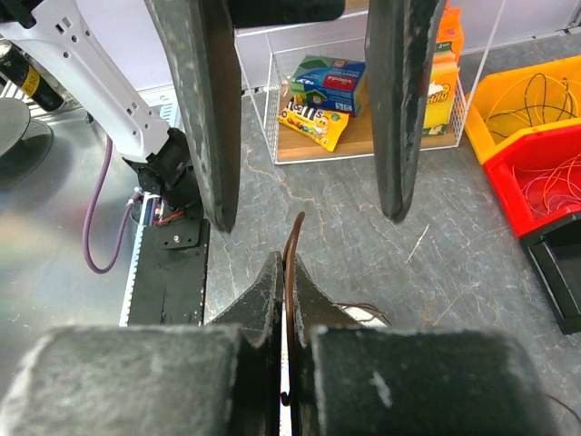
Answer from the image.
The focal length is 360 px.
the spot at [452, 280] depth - 46.3 cm
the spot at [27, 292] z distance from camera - 58.0 cm
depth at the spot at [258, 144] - 64.6 cm
